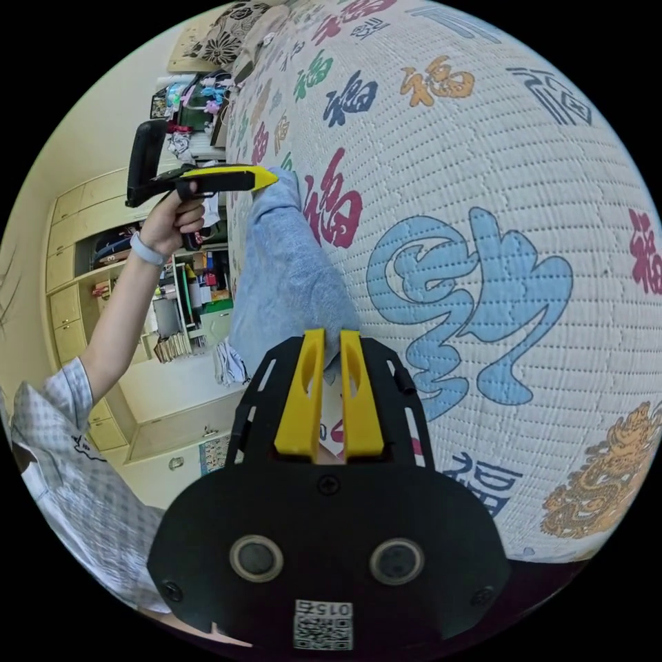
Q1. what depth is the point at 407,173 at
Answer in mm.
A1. 136 mm

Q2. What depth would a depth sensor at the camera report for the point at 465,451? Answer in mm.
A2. 158 mm

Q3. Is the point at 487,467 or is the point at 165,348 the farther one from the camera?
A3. The point at 165,348

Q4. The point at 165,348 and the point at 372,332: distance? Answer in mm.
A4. 3153 mm

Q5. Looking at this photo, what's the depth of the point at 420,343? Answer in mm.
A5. 182 mm

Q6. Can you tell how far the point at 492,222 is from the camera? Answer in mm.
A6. 100 mm

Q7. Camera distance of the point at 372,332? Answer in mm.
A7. 232 mm

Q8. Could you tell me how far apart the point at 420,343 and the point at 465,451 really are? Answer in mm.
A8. 130 mm

